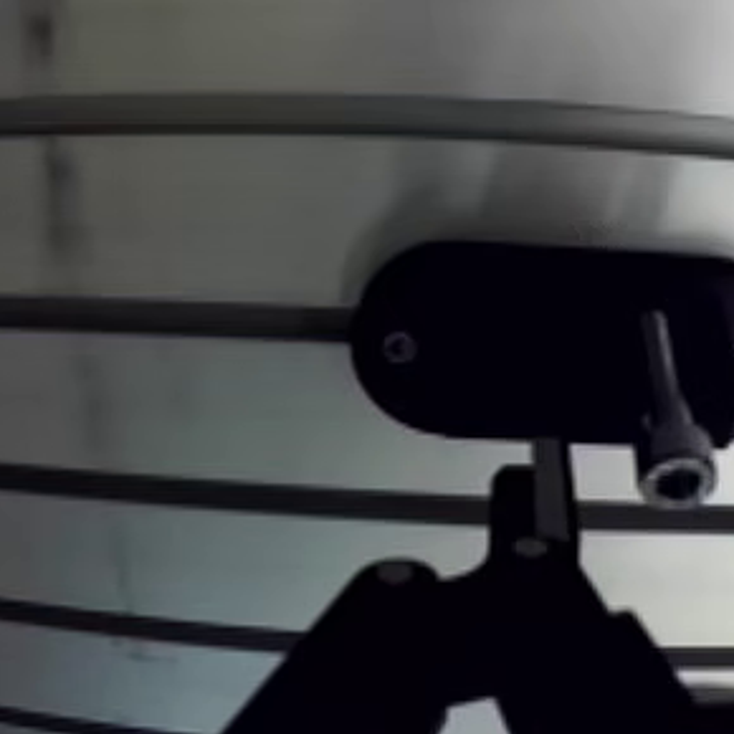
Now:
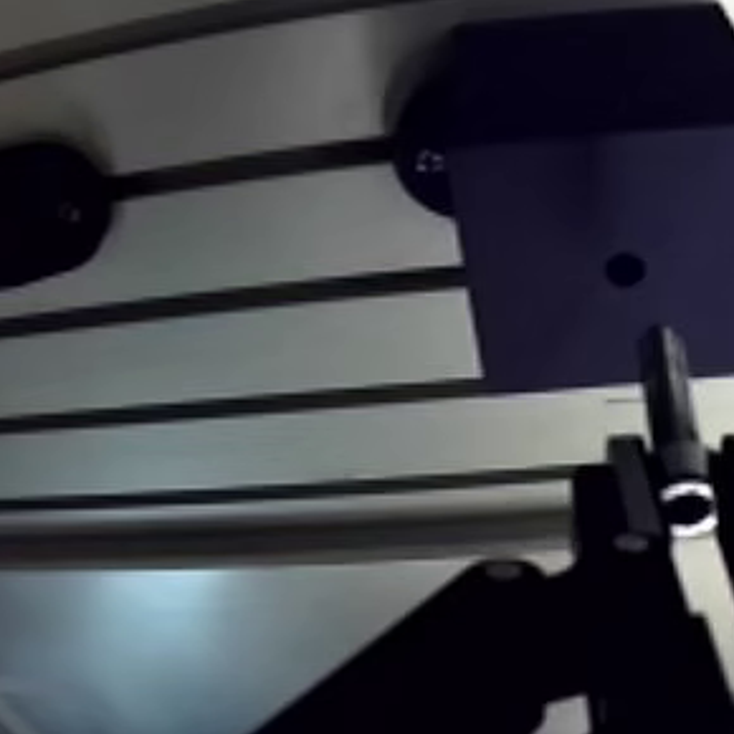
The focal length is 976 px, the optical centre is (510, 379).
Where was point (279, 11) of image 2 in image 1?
out of view
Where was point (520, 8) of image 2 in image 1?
out of view
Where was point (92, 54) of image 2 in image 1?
out of view
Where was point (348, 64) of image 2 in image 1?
out of view
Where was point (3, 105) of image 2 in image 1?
[680, 194]
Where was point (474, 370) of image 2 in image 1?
out of view
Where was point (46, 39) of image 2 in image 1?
out of view
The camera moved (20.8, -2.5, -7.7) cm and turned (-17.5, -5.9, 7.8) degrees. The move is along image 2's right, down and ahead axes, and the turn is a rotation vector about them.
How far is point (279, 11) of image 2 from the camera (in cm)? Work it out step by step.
Match in image 1: out of view, so can't triangulate
Estimated depth ≈ 25.7 cm
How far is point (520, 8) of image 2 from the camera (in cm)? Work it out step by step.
Match in image 1: out of view, so can't triangulate
Estimated depth ≈ 25.2 cm
